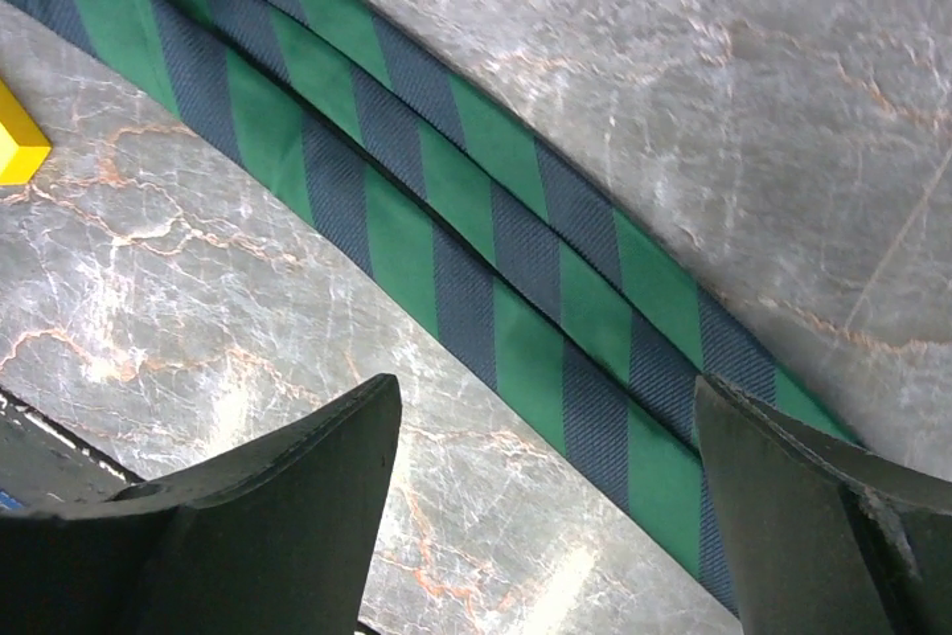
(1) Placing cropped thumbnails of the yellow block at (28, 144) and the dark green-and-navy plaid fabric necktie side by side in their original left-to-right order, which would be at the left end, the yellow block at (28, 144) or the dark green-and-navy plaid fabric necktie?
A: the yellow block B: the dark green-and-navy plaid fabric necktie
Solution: A
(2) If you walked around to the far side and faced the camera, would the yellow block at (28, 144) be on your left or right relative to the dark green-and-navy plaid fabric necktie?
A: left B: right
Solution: B
